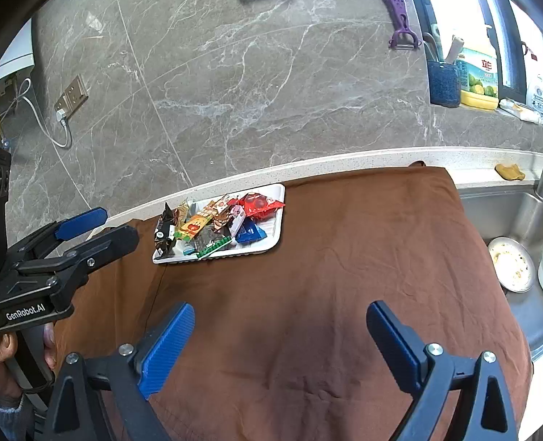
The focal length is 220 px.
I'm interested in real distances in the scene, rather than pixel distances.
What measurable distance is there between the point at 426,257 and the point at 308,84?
0.386 m

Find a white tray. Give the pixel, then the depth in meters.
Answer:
(275, 240), 0.364 meters

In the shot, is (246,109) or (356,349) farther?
(246,109)

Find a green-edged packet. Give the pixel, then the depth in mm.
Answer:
(214, 246), 377 mm

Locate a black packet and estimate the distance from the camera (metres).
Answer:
[165, 229], 0.447 metres

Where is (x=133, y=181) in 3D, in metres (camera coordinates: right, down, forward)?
(-0.407, -0.122, 0.561)

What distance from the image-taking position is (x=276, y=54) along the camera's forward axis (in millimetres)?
348

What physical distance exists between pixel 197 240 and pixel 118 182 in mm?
409

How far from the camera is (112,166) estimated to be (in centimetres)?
52.9

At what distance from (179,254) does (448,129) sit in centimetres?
69.7

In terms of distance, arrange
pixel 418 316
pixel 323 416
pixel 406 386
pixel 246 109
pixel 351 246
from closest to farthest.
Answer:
pixel 406 386 → pixel 323 416 → pixel 418 316 → pixel 351 246 → pixel 246 109

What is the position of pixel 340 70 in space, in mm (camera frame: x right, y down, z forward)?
(134, -306, 355)

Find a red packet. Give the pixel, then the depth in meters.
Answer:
(261, 205), 0.416 meters

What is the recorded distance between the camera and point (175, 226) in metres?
0.453

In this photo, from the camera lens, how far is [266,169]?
51.7cm

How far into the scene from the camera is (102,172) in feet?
1.773

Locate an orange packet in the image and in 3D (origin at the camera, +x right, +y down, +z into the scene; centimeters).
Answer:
(194, 227), at (-14.9, 1.2, 41.0)

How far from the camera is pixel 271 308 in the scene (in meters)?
0.297

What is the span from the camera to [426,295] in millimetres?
234

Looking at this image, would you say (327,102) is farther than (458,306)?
Yes

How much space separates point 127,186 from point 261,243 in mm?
477

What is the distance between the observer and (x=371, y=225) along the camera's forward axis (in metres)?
0.360
